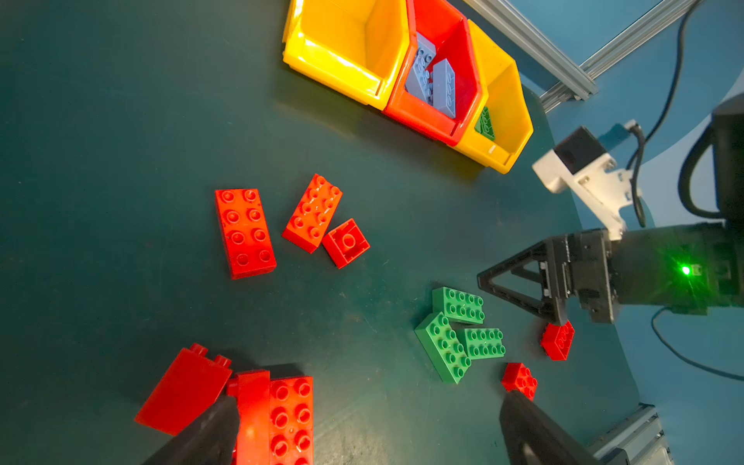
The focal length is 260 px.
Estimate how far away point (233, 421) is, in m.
0.086
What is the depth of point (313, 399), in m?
0.212
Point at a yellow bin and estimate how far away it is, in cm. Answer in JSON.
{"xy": [347, 39], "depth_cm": 34.8}
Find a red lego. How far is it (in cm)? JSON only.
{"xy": [189, 386], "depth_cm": 15.1}
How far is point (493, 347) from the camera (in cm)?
30.3
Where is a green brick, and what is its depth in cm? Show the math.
Pixel: (435, 333)
Endpoints: (429, 357), (458, 340)
Span in the image = √((458 − 429)² + (357 − 340)²) = 34 px
Real span ≈ 3.6 cm
Distance = focal length × real span ÷ span in the image = 260 × 3.6 ÷ 34 = 27.5 cm
